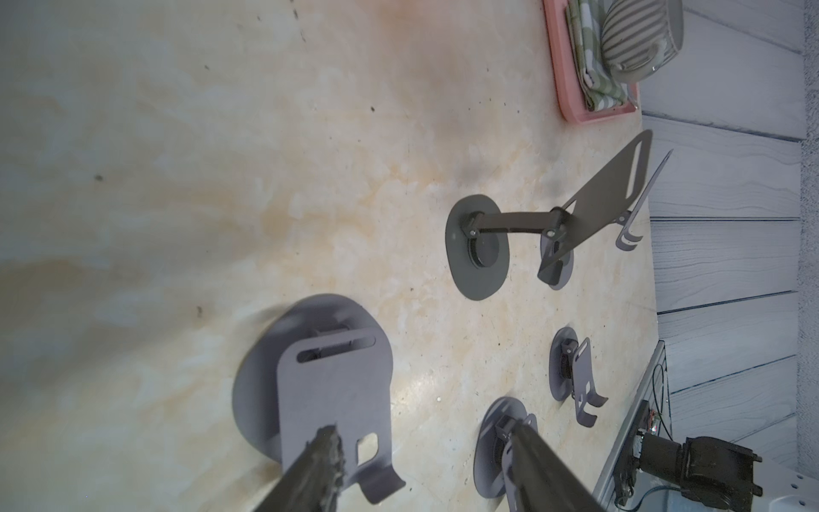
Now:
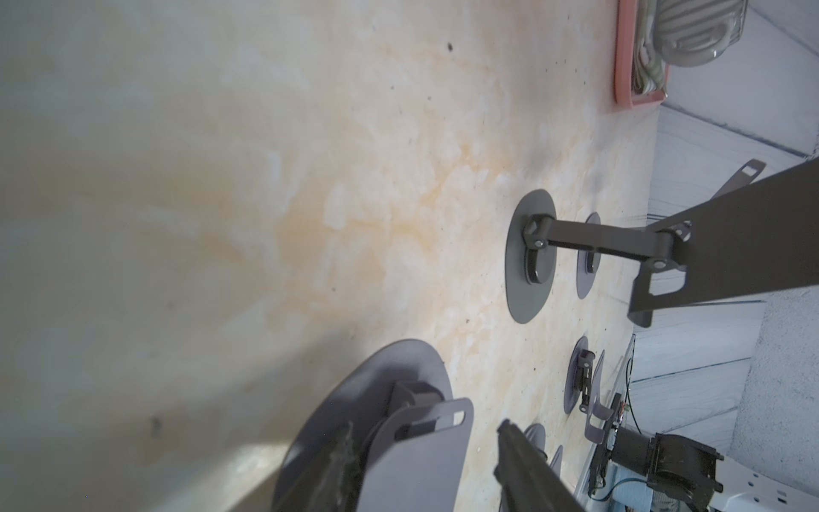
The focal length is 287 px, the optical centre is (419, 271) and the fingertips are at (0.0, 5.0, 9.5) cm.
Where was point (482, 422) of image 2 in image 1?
[440, 376]
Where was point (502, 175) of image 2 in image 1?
[433, 185]
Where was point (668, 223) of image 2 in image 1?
[563, 206]
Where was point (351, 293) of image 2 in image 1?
[310, 257]
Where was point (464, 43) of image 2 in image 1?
[385, 105]
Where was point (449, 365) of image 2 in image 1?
[397, 320]
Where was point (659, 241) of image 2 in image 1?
[553, 217]
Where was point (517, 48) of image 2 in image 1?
[434, 100]
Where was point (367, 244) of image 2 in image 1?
[319, 228]
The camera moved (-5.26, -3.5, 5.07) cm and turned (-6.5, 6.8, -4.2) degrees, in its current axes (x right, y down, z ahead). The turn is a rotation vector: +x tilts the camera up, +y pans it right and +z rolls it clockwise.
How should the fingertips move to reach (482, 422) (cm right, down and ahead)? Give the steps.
Match in image 1: (440, 376)
Lens distortion: small
With the camera's turn undone = (440, 376) rotated by (6.5, -6.8, 4.2) degrees = (399, 340)
Parallax in x = 399 - 482 = -83 px
Pixels from centre = 399 - 419 = -20 px
Depth = (focal length * move right - pixels from centre * move ahead) / parallax = (287 * (-5.26) - (-20) * 5.07) / (-83) = (-1509.62 - (-101.4)) / (-83) = -1408.22 / (-83) = 17.0 cm
Right of the camera ≈ 3.7 cm
Down from the camera ≈ 8.3 cm
Offset = (right, down, depth) - fingertips = (3.7, 8.3, 17.0) - (0.0, 5.0, 9.5) = (3.7, 3.3, 7.5) cm
Between the fingers? no
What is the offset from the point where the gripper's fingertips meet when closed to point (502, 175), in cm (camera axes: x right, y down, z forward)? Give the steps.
Match in image 1: (433, 185)
Lens distortion: small
With the camera's turn undone = (433, 185) rotated by (6.5, -6.8, 4.2) degrees = (407, 148)
Parallax in x = 407 - 502 = -95 px
Pixels from centre = 407 - 419 = -12 px
Depth = (focal length * move right - pixels from centre * move ahead) / parallax = (287 * (-5.26) - (-12) * 5.07) / (-95) = (-1509.62 - (-60.84)) / (-95) = -1448.78 / (-95) = 15.3 cm
Right of the camera ≈ 4.4 cm
Down from the camera ≈ -4.8 cm
Offset = (right, down, depth) - fingertips = (4.4, -4.8, 15.3) - (0.0, 5.0, 9.5) = (4.4, -9.8, 5.8) cm
Between the fingers? no
